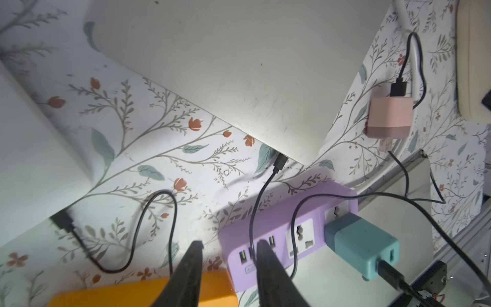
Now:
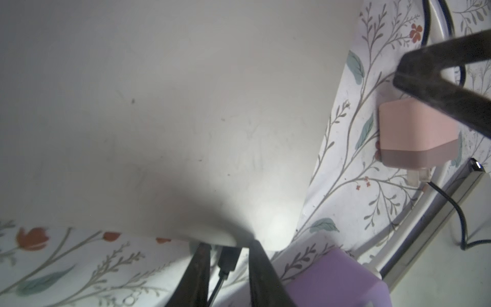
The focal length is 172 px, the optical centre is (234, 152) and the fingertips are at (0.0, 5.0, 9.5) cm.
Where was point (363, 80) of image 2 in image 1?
[365, 82]
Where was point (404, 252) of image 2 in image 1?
[368, 195]
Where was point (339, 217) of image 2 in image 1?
[336, 162]
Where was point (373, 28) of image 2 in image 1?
[377, 51]
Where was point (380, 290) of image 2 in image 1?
[353, 201]
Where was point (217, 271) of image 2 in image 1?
[271, 168]
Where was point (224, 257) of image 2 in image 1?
[279, 159]
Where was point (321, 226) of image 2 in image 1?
[325, 164]
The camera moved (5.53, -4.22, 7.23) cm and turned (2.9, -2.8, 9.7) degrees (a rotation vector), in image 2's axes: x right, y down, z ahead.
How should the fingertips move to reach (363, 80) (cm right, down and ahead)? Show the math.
Same point in image 1: (365, 82)
Lens distortion: small, but non-square pixels can throw off triangulation
Depth: about 11.0 cm
Right of the camera: about 8.3 cm
Down from the camera: about -4.3 cm
From the fingertips = (right, down, depth) - fingertips = (8.3, -4.3, 11.0) - (0.0, 5.0, 9.5) = (8.3, -9.3, 1.5) cm
Between the fingers? no
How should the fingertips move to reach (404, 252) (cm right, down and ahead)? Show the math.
Same point in image 1: (368, 195)
Lens distortion: small
Without the rotation = (368, 195) rotated by (-2.9, 2.8, -9.7) degrees = (390, 181)
Parallax in y = 181 - 252 = -71 px
Pixels from centre = 181 - 152 = 29 px
Depth = (focal length * move down - pixels from centre * move ahead) / parallax = (172 * (-4.22) - 29 * 7.23) / (-71) = (-725.84 - 209.67) / (-71) = -935.51 / (-71) = 13.2 cm
Right of the camera: about 13.2 cm
Down from the camera: about 7.2 cm
From the fingertips = (right, down, depth) - fingertips = (13.2, 7.2, 13.2) - (0.0, 5.0, 9.5) = (13.2, 2.2, 3.7) cm
Between the fingers? no
